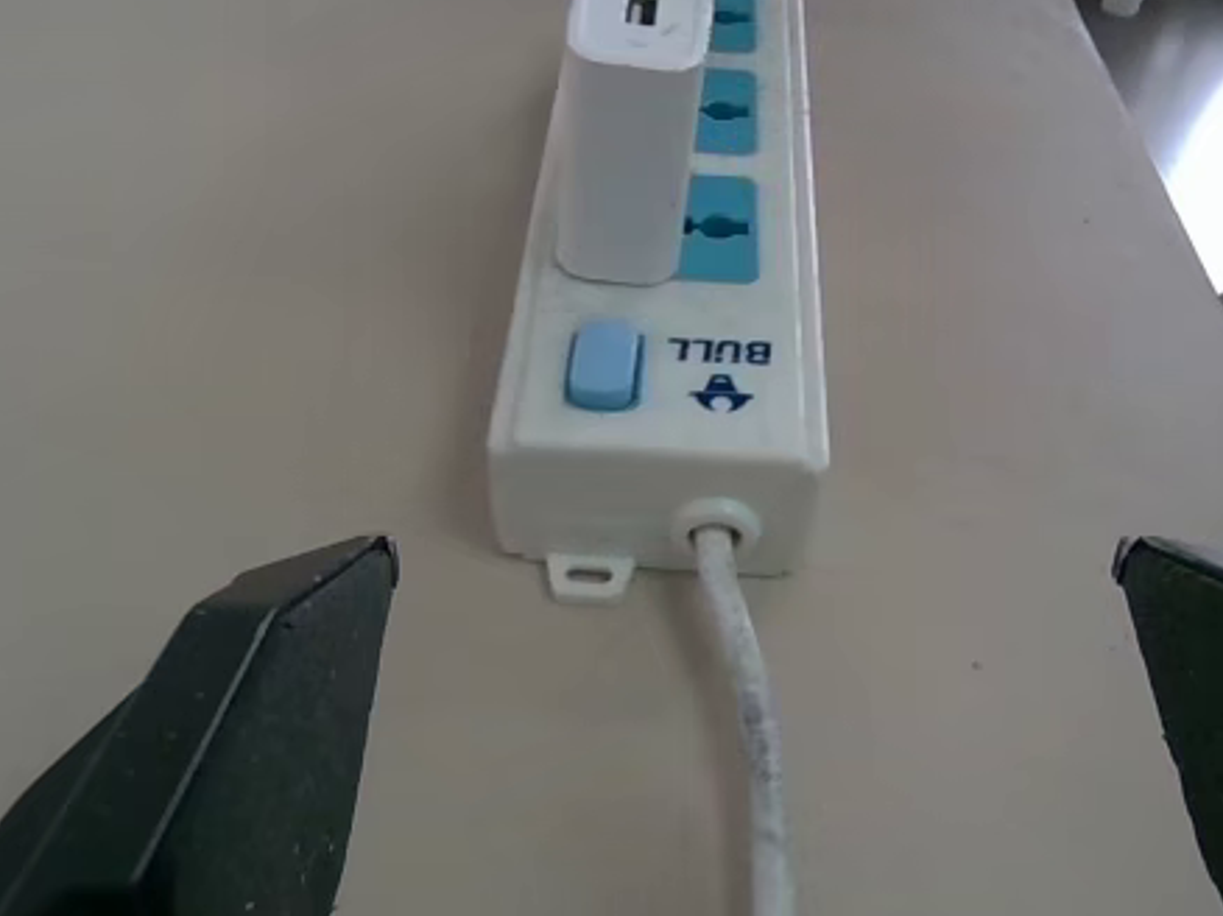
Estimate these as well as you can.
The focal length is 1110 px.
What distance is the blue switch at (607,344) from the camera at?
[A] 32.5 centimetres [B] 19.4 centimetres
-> [B]
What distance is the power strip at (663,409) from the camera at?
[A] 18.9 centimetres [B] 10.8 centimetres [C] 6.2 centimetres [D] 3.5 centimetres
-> [A]
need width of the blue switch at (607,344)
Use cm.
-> 1.3 centimetres
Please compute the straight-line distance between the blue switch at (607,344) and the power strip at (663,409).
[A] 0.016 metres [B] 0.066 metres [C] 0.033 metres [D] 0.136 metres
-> [A]
